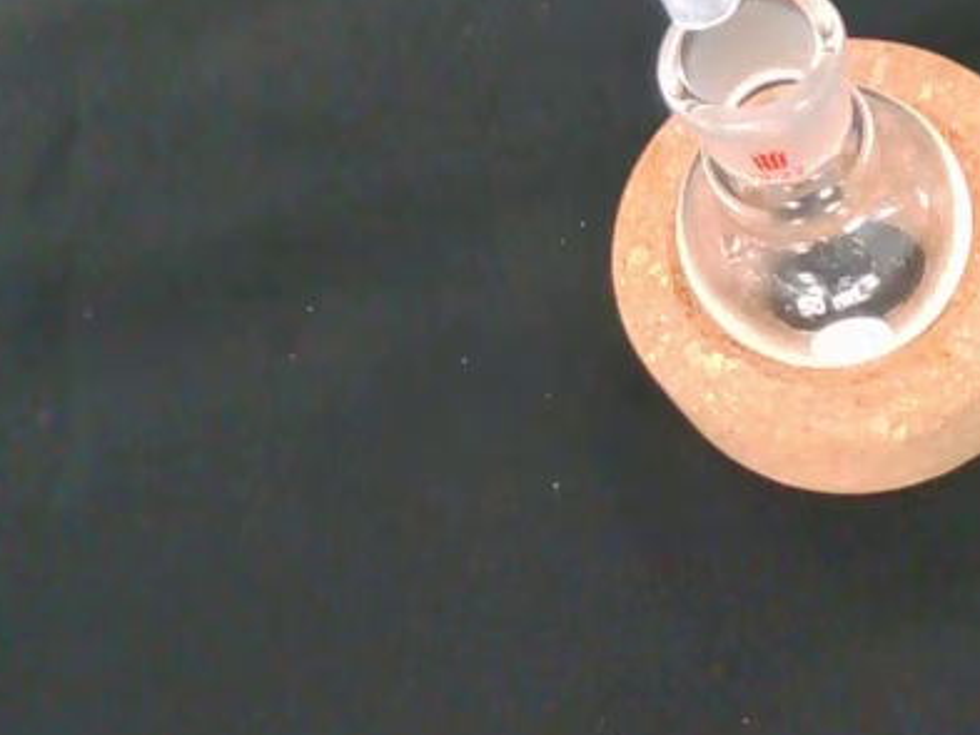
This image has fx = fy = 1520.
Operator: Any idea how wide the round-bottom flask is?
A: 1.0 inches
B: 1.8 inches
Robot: B
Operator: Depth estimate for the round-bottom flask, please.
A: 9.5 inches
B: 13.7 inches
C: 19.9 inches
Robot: A
